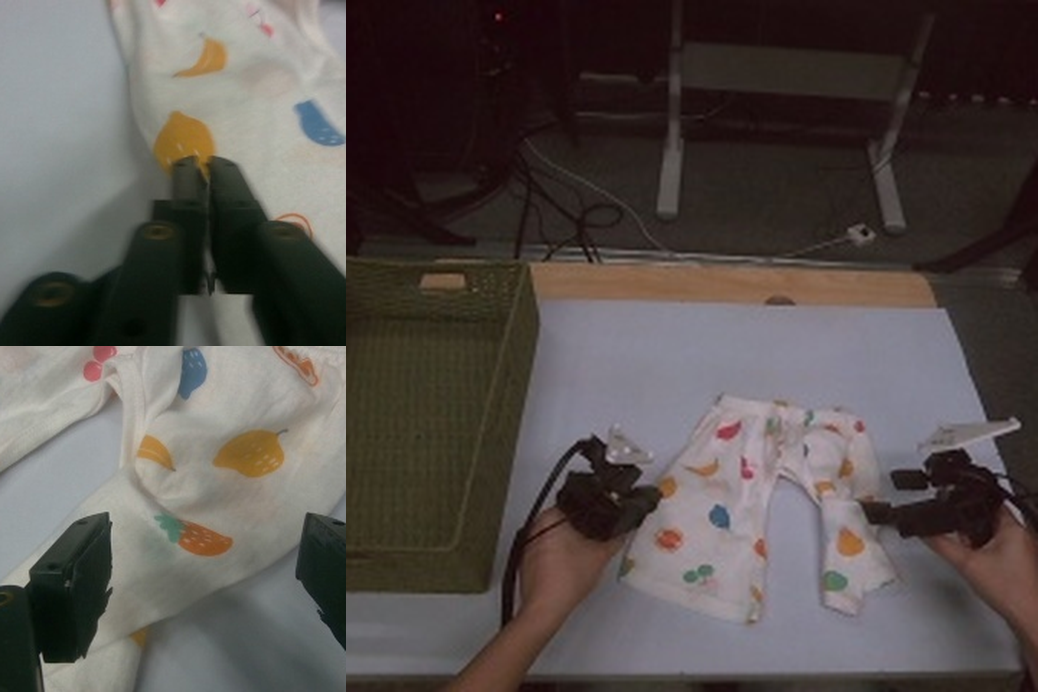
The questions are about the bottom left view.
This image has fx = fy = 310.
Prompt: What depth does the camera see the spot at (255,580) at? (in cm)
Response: About 14.0cm

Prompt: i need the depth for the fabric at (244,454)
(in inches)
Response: About 5.9in

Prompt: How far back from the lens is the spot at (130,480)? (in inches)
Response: About 5.8in

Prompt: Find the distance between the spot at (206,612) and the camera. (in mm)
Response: About 139mm

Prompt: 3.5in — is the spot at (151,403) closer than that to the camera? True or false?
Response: False

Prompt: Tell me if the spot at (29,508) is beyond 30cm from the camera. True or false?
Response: False

